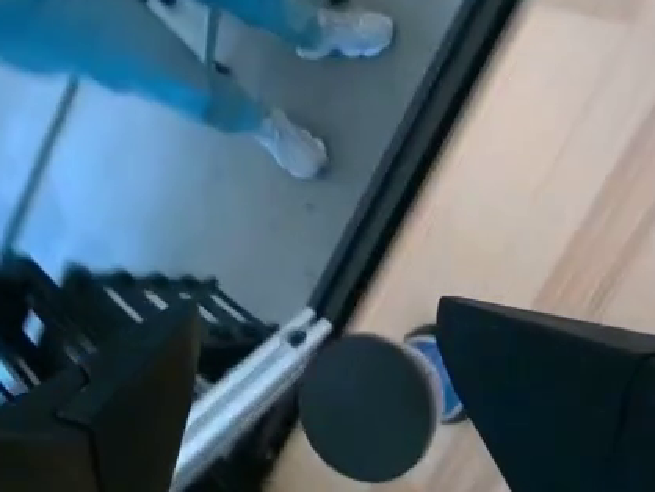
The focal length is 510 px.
| tool tip to the lone black cylinder along axis | 3.4cm |
| fingertip centering move for the lone black cylinder | 1.8cm to the right and 5.0cm down |
